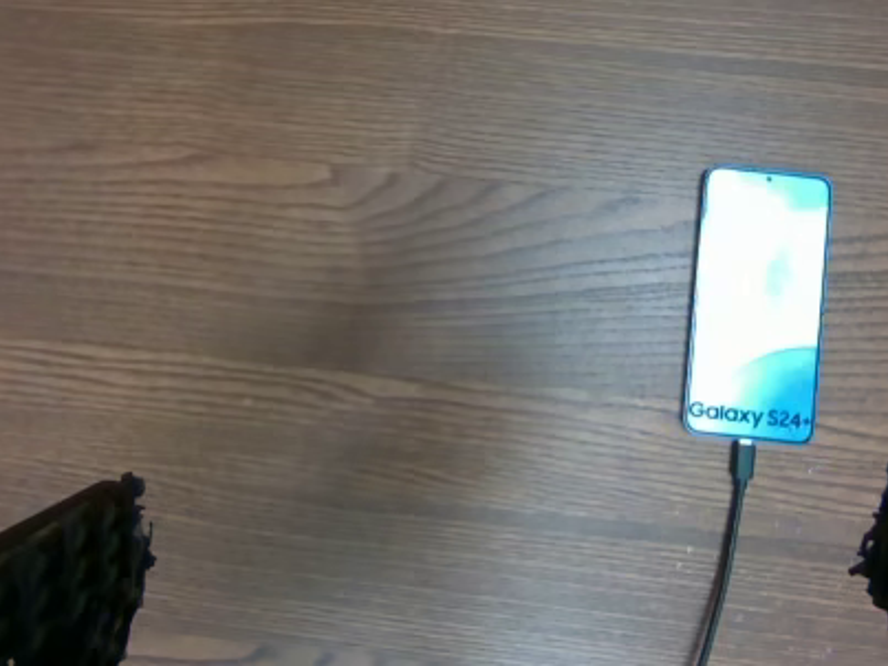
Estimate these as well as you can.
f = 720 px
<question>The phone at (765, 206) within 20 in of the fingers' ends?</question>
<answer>yes</answer>
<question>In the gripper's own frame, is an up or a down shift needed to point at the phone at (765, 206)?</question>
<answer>down</answer>
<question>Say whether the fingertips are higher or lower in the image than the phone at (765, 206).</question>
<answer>lower</answer>
